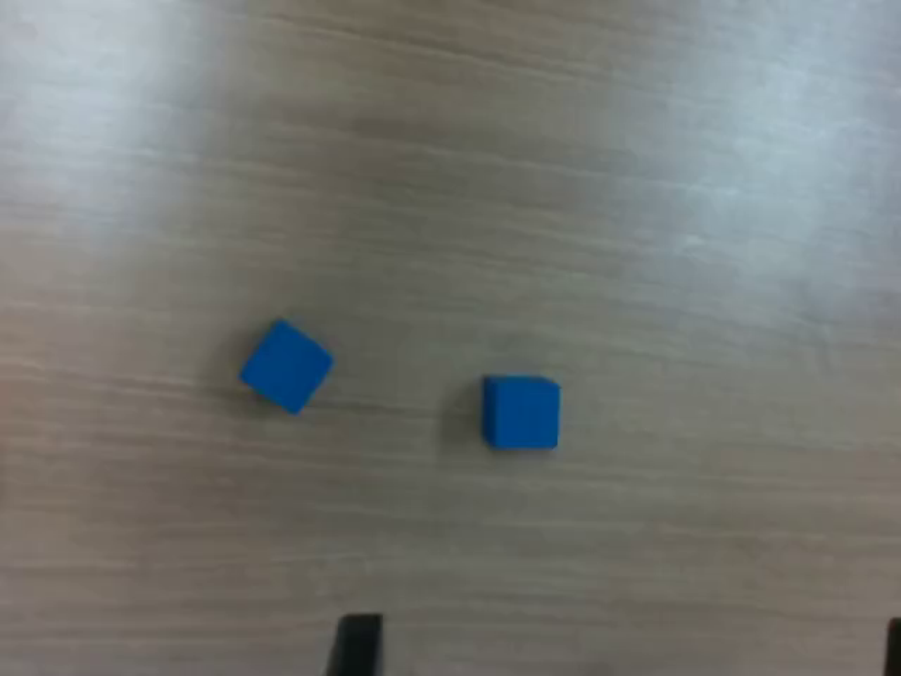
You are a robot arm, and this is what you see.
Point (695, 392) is 0.0 centimeters above the table.
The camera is 34.2 centimeters above the table.
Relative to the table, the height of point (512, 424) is 2.7 centimeters.
